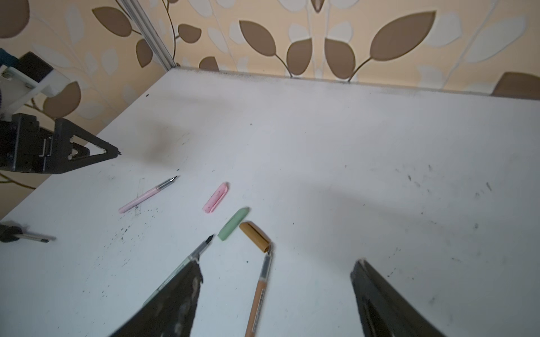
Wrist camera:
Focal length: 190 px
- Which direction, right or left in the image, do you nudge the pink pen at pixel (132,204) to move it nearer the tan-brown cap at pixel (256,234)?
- right
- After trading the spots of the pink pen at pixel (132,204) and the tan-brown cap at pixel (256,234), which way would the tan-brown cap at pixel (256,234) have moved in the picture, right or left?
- left
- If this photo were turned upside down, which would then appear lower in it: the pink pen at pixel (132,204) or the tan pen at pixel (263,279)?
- the pink pen
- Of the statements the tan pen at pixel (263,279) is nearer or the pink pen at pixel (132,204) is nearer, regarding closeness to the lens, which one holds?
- the tan pen is nearer
